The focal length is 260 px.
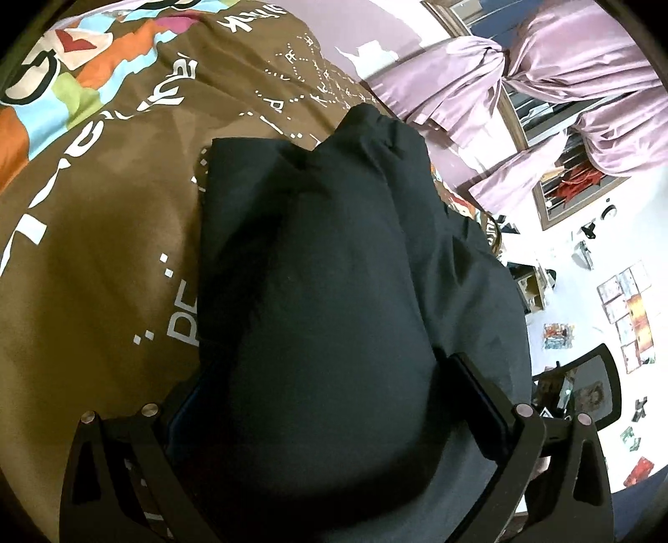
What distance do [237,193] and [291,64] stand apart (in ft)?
1.461

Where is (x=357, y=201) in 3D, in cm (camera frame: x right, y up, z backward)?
(0.9, 3.4, -10.6)

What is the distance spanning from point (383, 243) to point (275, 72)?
363 millimetres

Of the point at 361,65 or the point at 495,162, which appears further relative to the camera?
the point at 495,162

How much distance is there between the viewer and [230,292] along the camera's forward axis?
0.112 meters

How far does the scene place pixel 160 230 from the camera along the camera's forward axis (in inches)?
4.52

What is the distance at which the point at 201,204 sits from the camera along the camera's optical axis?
13.3 centimetres

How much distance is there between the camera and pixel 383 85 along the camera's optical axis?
2.323ft

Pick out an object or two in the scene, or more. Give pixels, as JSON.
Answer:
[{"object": "brown printed bedspread", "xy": [105, 251]}]

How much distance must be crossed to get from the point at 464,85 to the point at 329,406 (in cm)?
104.3

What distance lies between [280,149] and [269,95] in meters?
0.182

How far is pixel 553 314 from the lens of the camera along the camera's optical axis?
69.81 inches

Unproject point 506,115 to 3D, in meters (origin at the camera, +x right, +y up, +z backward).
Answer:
(0.766, 0.741, -0.779)

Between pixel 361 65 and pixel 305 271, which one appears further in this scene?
pixel 361 65

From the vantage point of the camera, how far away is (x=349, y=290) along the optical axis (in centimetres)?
9.0

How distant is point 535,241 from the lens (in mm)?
1552

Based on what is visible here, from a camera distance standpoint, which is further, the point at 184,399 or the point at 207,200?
the point at 207,200

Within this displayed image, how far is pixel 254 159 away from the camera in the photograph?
13.7 centimetres
